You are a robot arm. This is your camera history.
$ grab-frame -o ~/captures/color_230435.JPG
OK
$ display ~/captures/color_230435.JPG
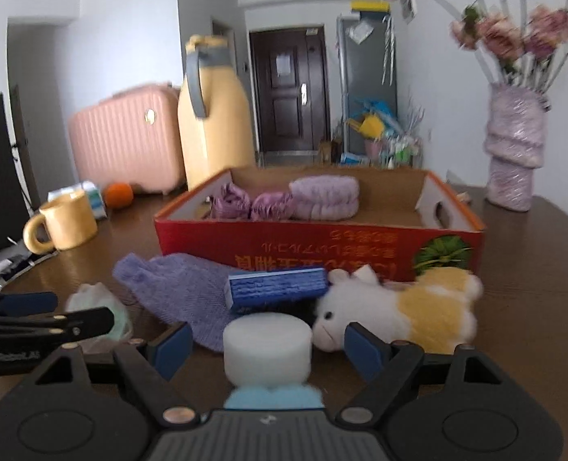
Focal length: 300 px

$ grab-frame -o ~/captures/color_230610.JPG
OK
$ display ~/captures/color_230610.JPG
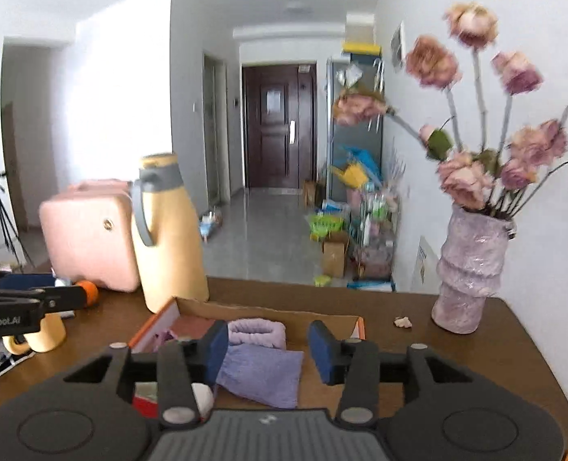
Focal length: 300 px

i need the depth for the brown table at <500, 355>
420 mm

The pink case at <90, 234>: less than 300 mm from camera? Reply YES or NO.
NO

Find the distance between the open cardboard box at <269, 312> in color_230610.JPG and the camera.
474 mm

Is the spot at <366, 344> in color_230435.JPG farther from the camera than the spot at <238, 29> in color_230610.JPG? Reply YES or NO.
NO

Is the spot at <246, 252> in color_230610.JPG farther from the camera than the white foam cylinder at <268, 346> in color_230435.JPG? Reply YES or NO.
YES

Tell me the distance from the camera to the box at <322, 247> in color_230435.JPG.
265 mm

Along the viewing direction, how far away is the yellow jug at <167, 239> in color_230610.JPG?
508 mm

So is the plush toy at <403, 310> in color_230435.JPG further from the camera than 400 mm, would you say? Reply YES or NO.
NO

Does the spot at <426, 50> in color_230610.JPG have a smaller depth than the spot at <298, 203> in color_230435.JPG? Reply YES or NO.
YES

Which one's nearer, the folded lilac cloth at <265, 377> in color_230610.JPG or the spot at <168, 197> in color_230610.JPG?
the folded lilac cloth at <265, 377> in color_230610.JPG

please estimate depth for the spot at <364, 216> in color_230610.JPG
2174 mm

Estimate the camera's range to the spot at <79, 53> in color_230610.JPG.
2372 mm

